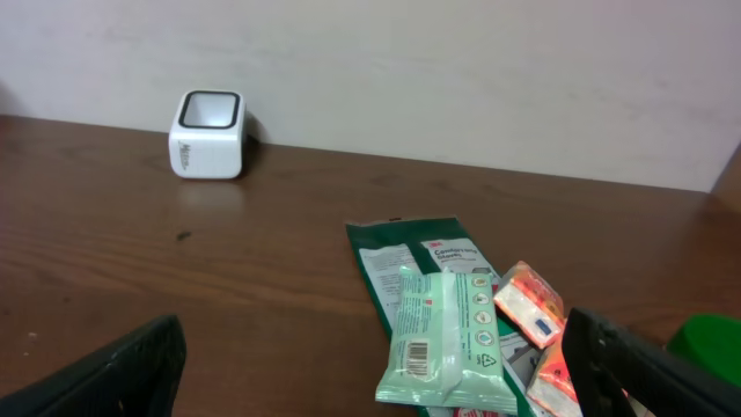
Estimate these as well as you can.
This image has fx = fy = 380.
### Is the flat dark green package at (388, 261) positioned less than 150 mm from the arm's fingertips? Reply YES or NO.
NO

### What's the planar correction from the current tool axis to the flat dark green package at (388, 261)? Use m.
right by 0.019 m, down by 0.131 m

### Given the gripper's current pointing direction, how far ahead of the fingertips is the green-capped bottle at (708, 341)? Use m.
0.098 m

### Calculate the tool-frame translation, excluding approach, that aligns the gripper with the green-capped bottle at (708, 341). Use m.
right by 0.202 m, down by 0.093 m

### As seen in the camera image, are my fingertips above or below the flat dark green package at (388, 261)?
below

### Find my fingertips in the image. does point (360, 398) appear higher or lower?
lower

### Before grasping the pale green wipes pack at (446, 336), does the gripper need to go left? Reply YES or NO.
NO

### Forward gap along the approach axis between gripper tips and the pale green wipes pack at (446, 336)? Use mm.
129 mm

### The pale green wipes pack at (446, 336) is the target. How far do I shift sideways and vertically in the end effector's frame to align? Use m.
right by 0.055 m, down by 0.120 m

